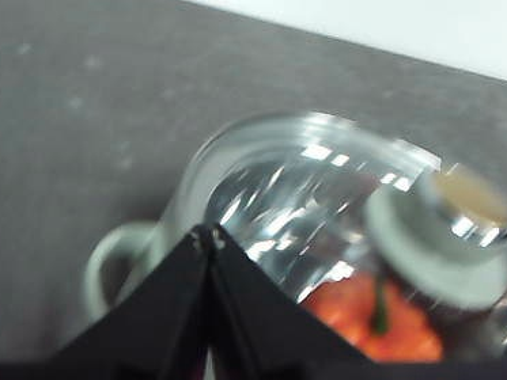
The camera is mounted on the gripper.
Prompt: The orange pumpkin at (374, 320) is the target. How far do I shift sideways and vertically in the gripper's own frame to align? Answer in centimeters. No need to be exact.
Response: In the gripper's own frame, pointing the fingers straight at the orange pumpkin at (374, 320) calls for a shift of 8 centimeters right and 13 centimeters down.

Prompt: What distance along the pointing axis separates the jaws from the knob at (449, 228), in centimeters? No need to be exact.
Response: The knob at (449, 228): 12 centimeters.

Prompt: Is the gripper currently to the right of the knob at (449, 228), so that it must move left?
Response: No

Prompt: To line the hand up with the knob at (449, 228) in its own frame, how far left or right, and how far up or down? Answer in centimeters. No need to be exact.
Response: In the gripper frame, pointing the fingers straight at the knob at (449, 228) calls for a shift of 10 centimeters right and 7 centimeters down.

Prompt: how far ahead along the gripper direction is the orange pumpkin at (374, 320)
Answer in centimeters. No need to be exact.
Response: About 14 centimeters along the axis.

